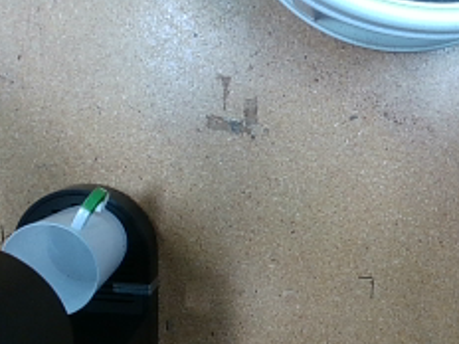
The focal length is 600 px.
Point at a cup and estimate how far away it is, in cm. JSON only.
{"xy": [76, 248], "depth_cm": 46.5}
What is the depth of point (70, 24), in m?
0.513
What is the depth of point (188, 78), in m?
0.521
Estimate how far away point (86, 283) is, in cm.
47.1
